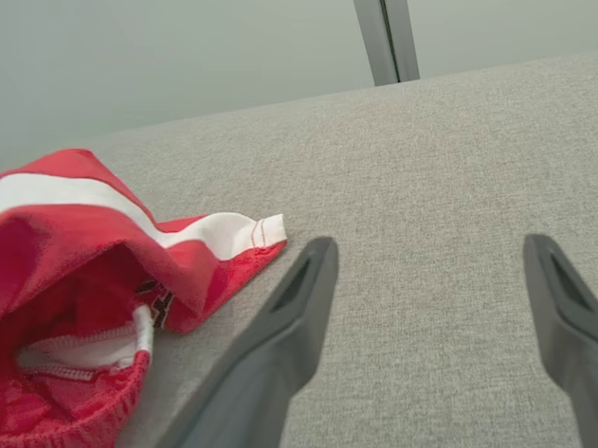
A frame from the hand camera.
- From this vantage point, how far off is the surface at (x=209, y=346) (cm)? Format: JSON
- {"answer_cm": 23.0}
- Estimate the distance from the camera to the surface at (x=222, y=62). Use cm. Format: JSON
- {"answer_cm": 76.6}
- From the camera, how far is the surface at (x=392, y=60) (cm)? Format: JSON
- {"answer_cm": 70.0}
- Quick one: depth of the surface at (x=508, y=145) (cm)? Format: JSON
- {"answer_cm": 27.4}
